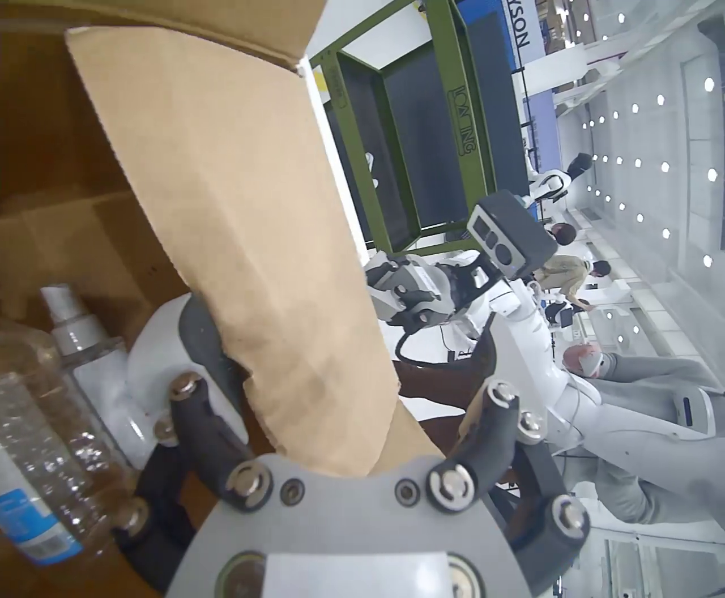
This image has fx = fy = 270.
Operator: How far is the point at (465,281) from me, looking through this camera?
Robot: Approximately 29.1cm
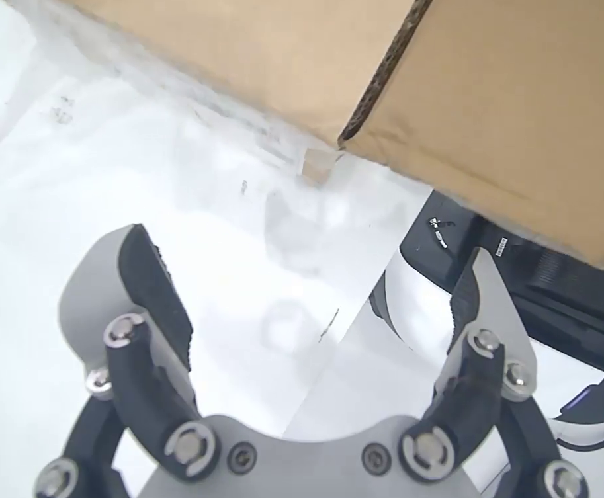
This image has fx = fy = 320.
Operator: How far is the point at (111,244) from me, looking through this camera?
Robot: Approximately 9.4cm
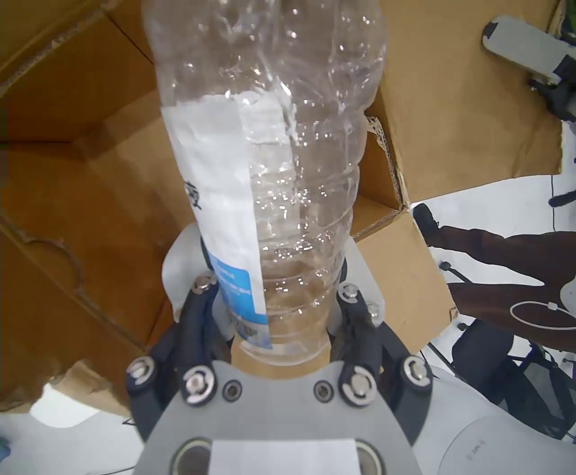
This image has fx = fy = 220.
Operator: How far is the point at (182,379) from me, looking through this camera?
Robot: Approximately 5.9cm
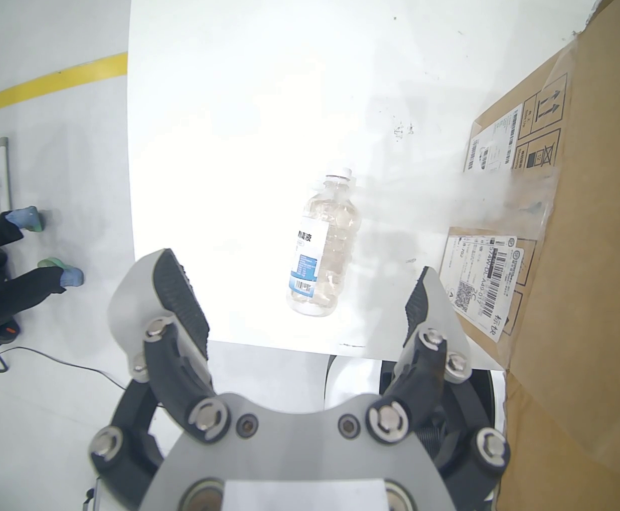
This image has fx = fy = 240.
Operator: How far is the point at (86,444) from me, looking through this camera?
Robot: Approximately 126.4cm
